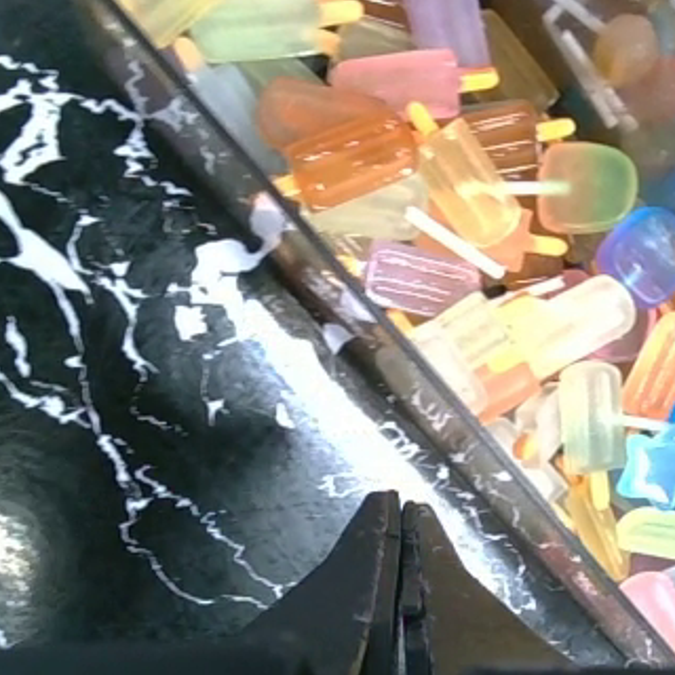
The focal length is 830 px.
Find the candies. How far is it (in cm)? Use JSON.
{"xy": [583, 188], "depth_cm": 18.8}
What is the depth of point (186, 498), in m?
0.189
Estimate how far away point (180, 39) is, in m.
0.160
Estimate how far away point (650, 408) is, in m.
0.204
